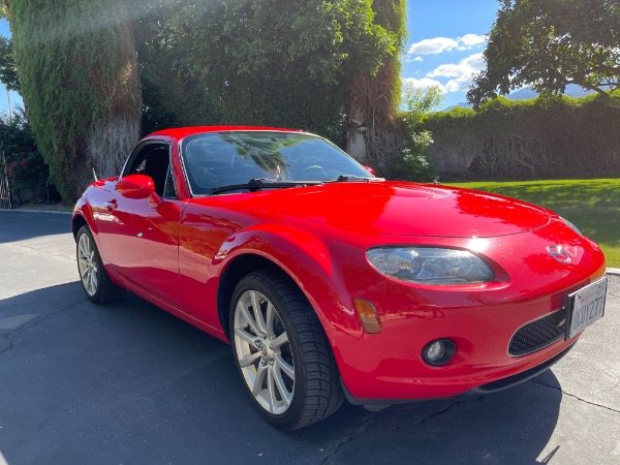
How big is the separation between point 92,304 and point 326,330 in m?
3.29

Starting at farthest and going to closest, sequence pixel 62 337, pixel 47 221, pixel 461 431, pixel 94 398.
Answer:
pixel 47 221, pixel 62 337, pixel 94 398, pixel 461 431

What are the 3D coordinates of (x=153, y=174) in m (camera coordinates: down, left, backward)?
(-0.50, 1.35, -4.17)

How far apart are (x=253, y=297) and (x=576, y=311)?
4.94 feet

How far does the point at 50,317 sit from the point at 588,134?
1804cm

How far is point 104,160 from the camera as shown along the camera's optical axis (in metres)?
14.4

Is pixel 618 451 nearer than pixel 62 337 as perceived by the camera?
Yes

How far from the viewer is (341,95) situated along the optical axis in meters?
14.3

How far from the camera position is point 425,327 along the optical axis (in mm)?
1896

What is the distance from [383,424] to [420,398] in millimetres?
513

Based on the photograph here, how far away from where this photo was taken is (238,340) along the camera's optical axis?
8.57 feet

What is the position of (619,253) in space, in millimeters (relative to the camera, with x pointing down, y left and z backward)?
(232, -3388, -5281)

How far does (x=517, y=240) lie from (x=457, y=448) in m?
0.99

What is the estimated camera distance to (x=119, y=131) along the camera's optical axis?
562 inches

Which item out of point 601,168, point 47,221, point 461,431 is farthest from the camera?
point 601,168

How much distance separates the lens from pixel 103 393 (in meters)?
2.85

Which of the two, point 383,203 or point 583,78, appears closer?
point 383,203

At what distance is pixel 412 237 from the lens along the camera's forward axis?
6.86 feet

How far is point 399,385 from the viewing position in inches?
77.8

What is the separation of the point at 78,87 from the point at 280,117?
19.0 ft

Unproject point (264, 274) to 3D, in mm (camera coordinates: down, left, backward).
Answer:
(205, 226, -2367)

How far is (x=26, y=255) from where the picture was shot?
23.8ft

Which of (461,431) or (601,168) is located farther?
(601,168)
